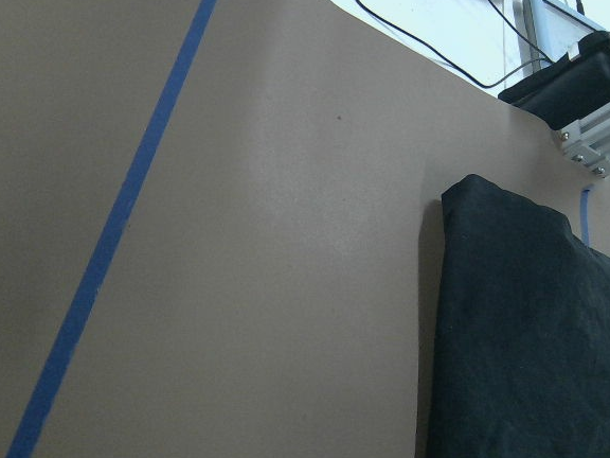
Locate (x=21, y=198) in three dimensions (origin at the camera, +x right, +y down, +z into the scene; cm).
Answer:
(-14.8, -1.6, 26.1)

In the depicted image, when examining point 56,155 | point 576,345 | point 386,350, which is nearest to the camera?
point 56,155

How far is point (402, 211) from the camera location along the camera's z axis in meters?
0.377

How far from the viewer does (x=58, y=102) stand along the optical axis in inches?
11.37

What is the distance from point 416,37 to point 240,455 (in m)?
0.560

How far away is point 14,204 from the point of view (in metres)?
0.258

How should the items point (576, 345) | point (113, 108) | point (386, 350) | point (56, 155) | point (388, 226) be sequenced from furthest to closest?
point (576, 345)
point (388, 226)
point (386, 350)
point (113, 108)
point (56, 155)

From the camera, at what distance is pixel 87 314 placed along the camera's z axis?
0.254 m

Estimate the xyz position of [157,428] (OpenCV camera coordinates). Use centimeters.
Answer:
(-7.4, 10.0, 24.8)

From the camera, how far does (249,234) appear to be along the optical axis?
31.2 cm

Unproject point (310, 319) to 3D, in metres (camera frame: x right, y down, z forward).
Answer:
(0.004, 0.057, 0.308)

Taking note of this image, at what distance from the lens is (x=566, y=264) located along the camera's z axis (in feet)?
1.392

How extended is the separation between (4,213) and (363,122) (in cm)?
25.5

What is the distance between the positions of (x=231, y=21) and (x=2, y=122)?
0.577ft

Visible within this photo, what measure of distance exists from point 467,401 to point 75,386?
243 mm

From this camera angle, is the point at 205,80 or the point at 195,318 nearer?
the point at 195,318

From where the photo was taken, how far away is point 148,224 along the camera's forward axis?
28.5 cm

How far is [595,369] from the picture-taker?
40.0 cm

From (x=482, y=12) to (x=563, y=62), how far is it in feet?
0.974

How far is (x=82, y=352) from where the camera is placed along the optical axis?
0.247 metres

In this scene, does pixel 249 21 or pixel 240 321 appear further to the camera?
pixel 249 21

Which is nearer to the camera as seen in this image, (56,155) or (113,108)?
(56,155)

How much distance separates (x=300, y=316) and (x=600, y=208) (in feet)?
1.217
